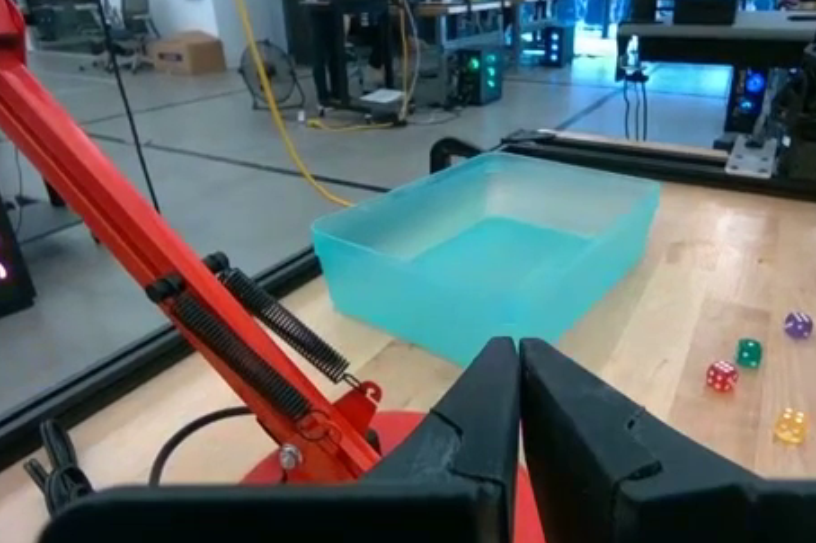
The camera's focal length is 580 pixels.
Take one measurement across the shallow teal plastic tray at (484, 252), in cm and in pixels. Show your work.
Physical size ≈ 27.1 cm
Opposite edges: (338, 310), (657, 200)
Apparent size = √((657 − 338)² + (310 − 200)²) = 337 px
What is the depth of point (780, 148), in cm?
67.2
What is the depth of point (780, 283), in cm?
47.5
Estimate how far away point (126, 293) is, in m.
2.158
